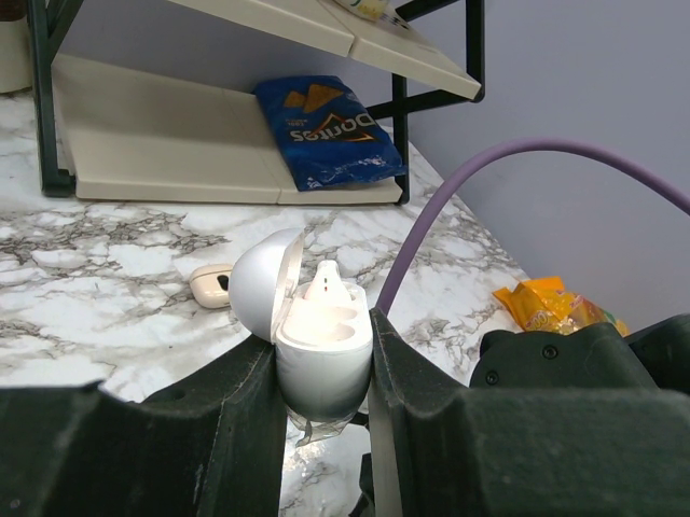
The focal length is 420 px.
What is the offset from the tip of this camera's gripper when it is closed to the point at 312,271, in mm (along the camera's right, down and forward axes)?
(-37, -9, 366)

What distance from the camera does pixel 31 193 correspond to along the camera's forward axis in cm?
40.0

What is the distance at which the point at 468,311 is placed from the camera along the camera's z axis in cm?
61.9

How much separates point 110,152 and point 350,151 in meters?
0.31

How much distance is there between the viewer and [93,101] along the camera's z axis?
0.49m

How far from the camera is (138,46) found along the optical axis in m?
0.57

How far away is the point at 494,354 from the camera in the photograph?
7.47 inches

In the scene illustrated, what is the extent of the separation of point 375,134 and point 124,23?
1.193ft

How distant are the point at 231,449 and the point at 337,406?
3.9 cm

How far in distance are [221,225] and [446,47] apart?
2.149 feet

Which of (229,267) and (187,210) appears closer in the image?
(229,267)

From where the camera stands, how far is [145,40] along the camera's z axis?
0.57 m

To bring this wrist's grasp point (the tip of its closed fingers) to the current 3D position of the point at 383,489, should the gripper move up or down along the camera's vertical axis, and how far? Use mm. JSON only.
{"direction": "down", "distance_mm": 26}

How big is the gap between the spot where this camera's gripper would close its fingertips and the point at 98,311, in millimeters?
290

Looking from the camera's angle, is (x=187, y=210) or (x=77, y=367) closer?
(x=77, y=367)

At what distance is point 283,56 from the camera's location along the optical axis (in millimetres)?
702

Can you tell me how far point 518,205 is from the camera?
843mm

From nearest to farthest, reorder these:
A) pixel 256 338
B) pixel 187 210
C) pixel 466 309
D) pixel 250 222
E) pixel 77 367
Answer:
pixel 256 338, pixel 77 367, pixel 187 210, pixel 250 222, pixel 466 309

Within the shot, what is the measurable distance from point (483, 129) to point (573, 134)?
0.18 metres

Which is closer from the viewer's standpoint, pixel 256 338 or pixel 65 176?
pixel 256 338

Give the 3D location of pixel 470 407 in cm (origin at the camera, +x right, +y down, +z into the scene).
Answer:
(1.1, 1.3, 3.8)

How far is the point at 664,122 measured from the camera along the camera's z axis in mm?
653

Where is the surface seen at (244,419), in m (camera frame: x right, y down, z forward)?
(-0.018, 0.028, 0.075)

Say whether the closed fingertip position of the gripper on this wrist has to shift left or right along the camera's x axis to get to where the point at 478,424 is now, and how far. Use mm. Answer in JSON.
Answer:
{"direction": "right", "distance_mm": 18}

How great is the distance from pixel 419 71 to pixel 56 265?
0.44 meters

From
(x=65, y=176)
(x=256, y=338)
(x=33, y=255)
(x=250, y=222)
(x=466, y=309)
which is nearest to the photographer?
(x=256, y=338)

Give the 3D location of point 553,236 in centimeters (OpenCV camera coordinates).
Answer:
(39.1, -5.2, 79.7)
